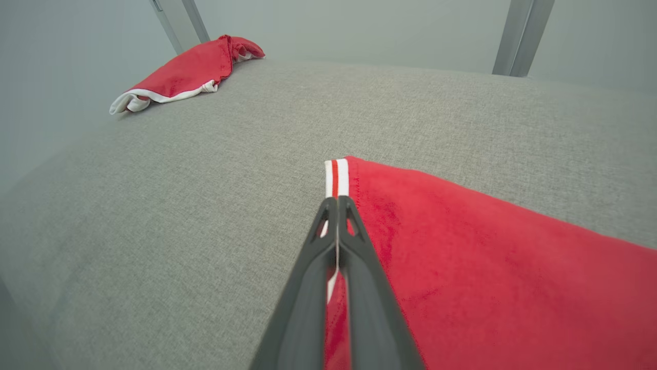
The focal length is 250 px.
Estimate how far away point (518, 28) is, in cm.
47.4
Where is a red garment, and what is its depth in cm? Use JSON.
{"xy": [190, 76], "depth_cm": 38.9}
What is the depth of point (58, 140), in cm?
60.2
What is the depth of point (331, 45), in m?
0.689
